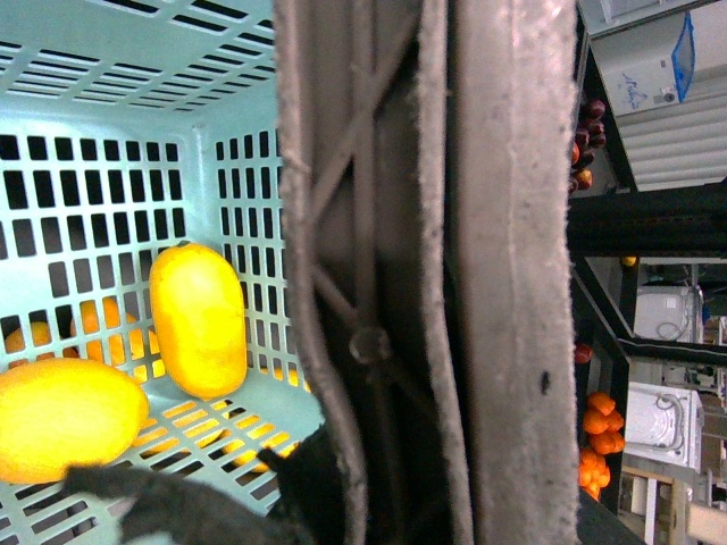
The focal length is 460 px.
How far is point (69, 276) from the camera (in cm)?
27.3
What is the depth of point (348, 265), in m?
0.083
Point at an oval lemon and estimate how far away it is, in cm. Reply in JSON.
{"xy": [63, 417], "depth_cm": 23.3}
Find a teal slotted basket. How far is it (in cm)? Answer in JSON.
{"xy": [136, 68], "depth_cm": 21.5}
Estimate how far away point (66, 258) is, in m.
0.272
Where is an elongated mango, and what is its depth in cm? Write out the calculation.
Position in the image: (198, 321)
Edge pixels: (188, 245), (210, 399)
Apparent size = sqrt((210 - 188)**2 + (399 - 245)**2) = 156 px
Real size ~ 10.7 cm
Distance = focal length * real size / apparent size = 460 * 10.7 / 156 = 31.6 cm
